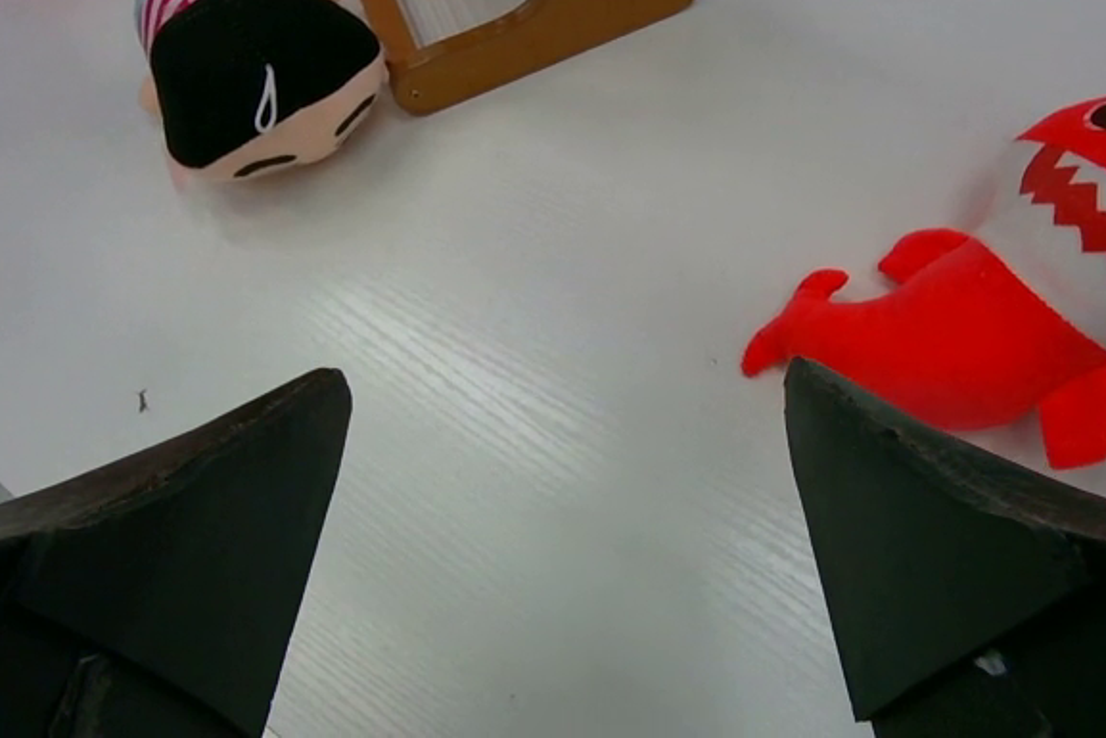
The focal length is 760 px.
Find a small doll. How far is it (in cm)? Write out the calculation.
Location: (265, 77)
Edge pixels: (149, 65), (381, 48)
Apparent span = sqrt((381 - 149)^2 + (65 - 48)^2) = 233 px
Actual span: about 11.1 cm
Depth = focal length * actual span / apparent span = 760 * 11.1 / 233 = 36.2 cm
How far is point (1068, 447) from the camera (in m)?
0.291
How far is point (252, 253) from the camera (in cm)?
41.7
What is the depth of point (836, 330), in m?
0.330
